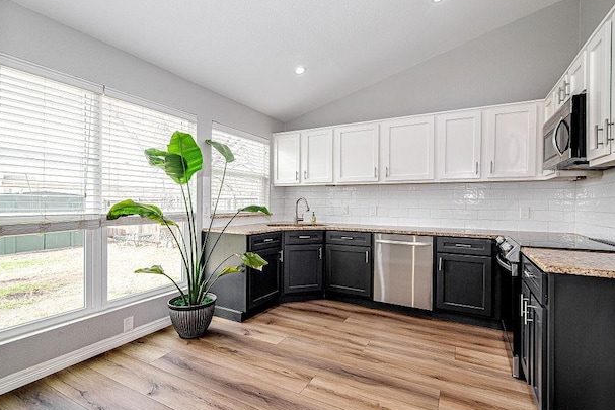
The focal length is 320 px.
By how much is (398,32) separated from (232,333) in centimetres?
338

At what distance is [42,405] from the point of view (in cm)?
192

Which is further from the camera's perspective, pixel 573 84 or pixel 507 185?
pixel 507 185

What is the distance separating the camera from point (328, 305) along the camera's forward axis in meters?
3.78

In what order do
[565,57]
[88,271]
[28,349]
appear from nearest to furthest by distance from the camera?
[28,349] → [88,271] → [565,57]

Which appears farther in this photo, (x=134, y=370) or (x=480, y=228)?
(x=480, y=228)

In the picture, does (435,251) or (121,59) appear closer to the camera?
(121,59)

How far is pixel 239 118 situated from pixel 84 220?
2.20 metres

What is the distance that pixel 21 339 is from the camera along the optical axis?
2123 mm

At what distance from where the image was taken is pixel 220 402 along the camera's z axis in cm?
195

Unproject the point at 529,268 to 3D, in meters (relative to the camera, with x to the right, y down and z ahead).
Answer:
(1.30, 0.37, 1.87)

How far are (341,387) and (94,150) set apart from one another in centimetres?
257

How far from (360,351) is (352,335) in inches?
12.7

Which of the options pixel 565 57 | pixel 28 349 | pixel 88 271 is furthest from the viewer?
pixel 565 57

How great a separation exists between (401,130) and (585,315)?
8.91 feet

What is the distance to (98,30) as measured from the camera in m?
2.42

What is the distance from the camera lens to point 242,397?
200cm

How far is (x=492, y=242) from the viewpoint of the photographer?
306 cm

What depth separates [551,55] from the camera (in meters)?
3.33

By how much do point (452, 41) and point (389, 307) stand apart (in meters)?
3.12

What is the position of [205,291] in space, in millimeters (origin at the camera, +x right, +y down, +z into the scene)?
(-960, 809, 3016)

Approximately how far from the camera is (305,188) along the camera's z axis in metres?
4.81

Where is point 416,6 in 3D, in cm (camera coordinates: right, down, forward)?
(99, -180, 287)
